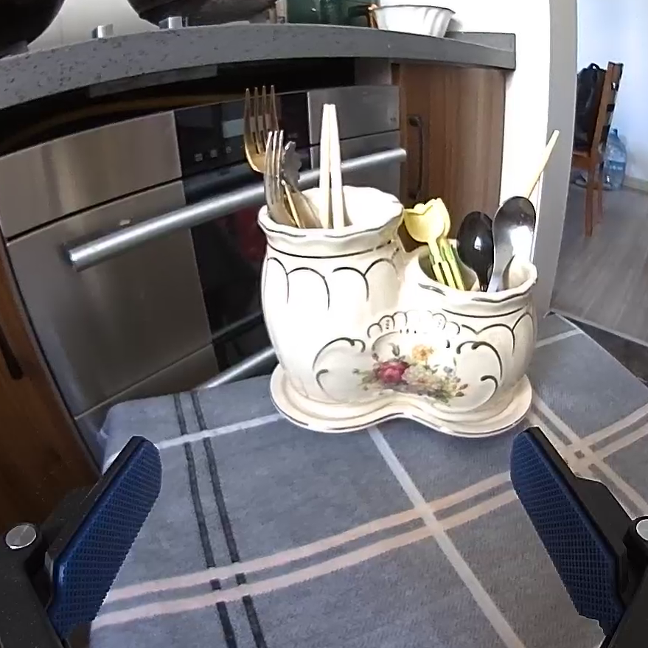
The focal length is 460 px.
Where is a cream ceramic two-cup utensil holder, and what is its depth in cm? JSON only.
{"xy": [371, 340], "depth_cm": 25.2}
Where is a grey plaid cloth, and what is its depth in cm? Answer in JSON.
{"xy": [355, 607], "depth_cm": 19.7}
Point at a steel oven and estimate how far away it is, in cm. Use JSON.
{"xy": [134, 237], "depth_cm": 38.4}
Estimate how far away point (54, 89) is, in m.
0.29
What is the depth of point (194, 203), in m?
0.47
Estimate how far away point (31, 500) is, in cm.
40.4
